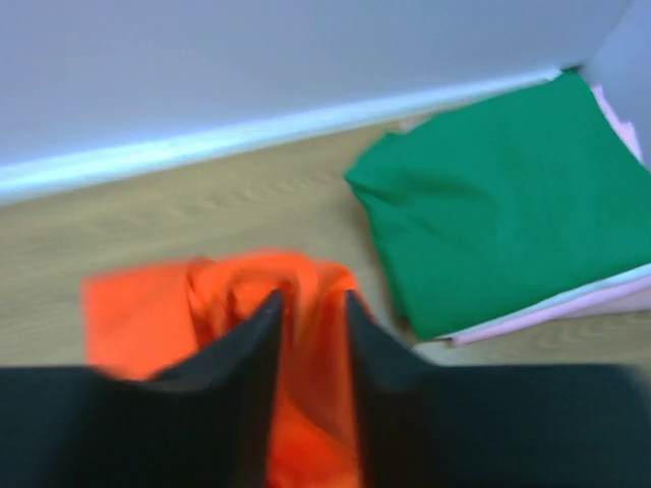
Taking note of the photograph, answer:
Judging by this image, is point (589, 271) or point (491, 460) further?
point (589, 271)

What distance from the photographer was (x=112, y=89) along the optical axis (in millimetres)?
394

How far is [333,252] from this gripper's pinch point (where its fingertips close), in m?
0.28

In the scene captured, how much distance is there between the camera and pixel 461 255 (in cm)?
35.1

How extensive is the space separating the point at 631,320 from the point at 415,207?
10.06 inches

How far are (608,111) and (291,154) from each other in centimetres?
34.4

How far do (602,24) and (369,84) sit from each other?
0.916ft

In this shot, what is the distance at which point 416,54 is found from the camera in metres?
0.44

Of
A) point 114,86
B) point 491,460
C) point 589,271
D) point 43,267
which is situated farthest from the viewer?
point 43,267

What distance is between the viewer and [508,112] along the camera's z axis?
0.37m

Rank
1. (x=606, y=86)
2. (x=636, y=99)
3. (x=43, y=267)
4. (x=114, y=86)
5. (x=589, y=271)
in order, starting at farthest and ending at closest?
(x=606, y=86), (x=636, y=99), (x=43, y=267), (x=114, y=86), (x=589, y=271)

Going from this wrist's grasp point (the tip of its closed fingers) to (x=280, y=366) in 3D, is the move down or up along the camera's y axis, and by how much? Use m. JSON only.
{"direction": "down", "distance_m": 0.019}

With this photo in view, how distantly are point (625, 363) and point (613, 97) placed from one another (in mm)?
324

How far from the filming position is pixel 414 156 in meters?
0.36

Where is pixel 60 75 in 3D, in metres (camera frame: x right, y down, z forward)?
(-0.249, -0.158, 0.366)

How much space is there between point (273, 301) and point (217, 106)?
0.38 m

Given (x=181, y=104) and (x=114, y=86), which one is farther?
(x=181, y=104)

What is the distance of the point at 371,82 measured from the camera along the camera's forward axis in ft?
1.53

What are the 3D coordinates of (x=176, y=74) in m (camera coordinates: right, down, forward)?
(-0.151, -0.171, 0.395)

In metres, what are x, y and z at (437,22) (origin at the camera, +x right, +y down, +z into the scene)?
(0.112, -0.229, 0.405)

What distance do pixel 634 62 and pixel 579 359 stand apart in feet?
1.14

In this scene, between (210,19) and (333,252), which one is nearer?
(210,19)

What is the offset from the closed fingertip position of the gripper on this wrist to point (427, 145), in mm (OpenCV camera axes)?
(97, -111, 216)

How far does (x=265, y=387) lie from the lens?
0.10 m

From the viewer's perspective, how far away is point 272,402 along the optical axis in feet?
0.37

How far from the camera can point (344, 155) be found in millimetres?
470

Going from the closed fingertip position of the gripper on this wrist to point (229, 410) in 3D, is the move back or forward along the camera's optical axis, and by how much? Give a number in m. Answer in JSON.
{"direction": "back", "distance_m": 0.081}
